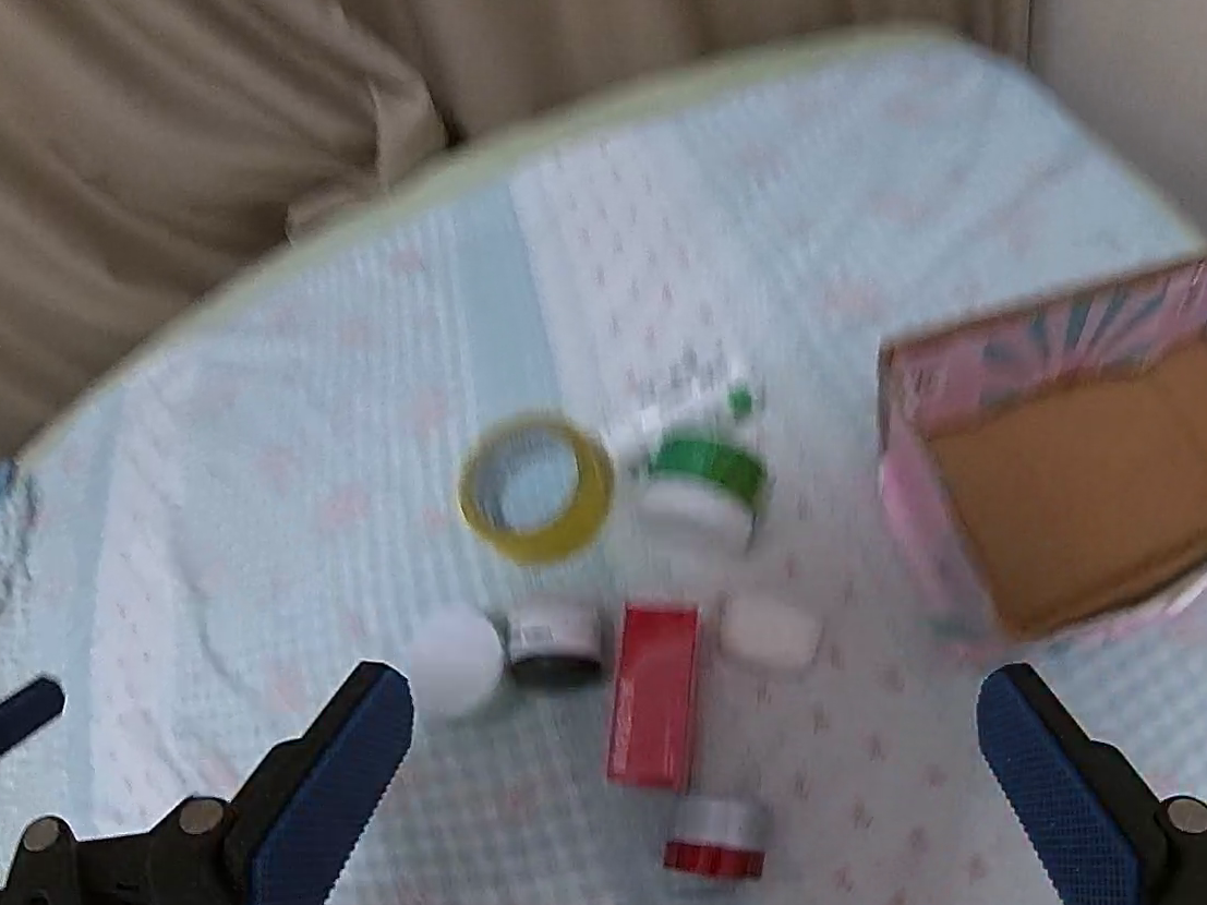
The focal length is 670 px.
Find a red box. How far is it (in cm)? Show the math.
Location: (653, 696)
Edges: (613, 694), (697, 700)
Span in pixels = sqrt((697 - 613)**2 + (700 - 694)**2) = 84 px
Physical span ~ 4.5 cm
Depth = focal length * physical span / span in pixels = 670 * 4.5 / 84 = 35.9 cm
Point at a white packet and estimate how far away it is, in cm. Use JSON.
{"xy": [680, 388], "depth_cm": 42.2}
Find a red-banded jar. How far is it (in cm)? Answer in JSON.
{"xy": [715, 837], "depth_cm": 29.8}
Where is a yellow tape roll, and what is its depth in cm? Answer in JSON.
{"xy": [535, 489], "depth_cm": 44.8}
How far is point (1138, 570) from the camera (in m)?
0.331
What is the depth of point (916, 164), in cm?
52.5
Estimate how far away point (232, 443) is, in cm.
53.9
